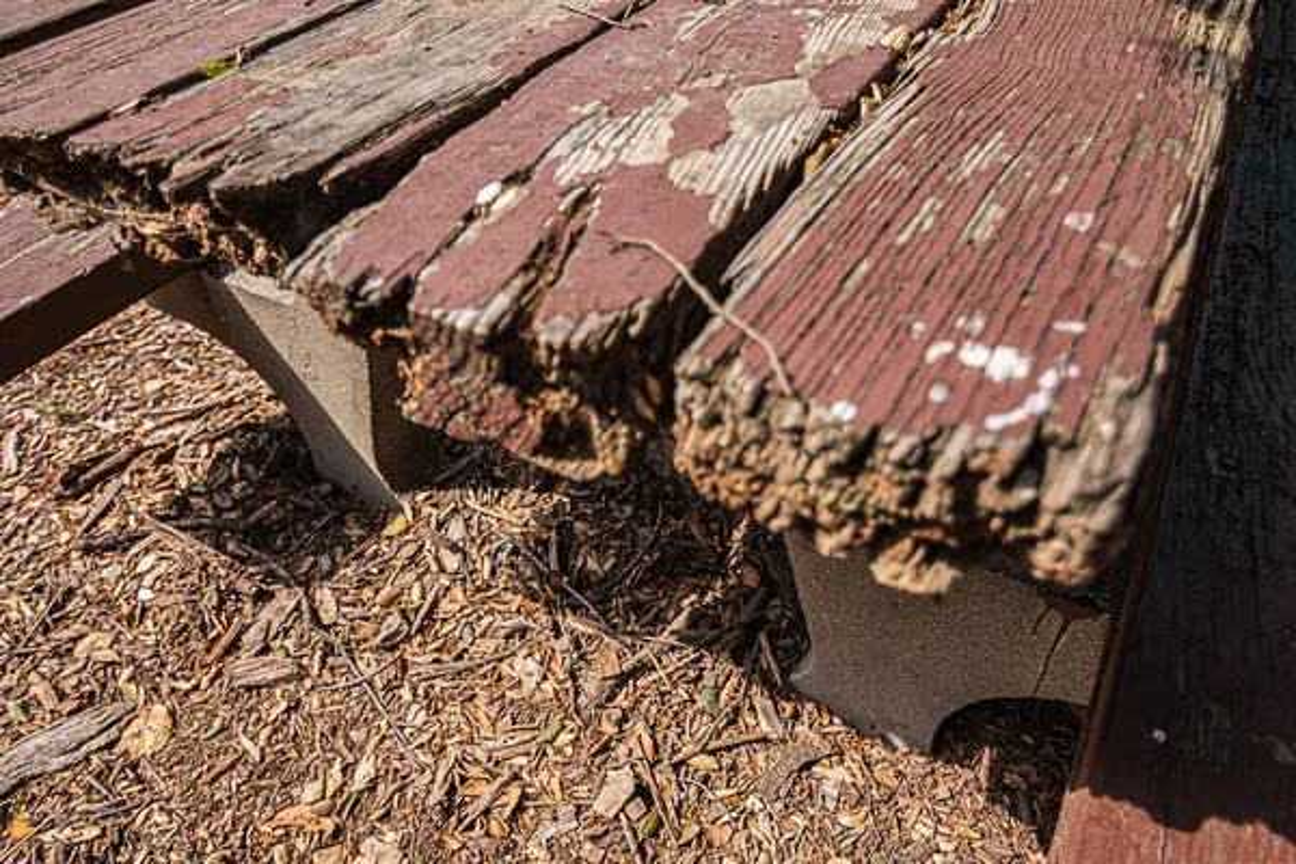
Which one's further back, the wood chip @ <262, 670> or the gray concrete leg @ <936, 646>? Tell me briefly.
The wood chip is deeper.
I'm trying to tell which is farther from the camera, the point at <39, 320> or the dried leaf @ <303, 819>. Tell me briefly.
The dried leaf @ <303, 819> is deeper.
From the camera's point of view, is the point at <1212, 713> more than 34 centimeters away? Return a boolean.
true
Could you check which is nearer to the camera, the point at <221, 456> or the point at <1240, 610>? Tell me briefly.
The point at <1240, 610> is the nearer one.
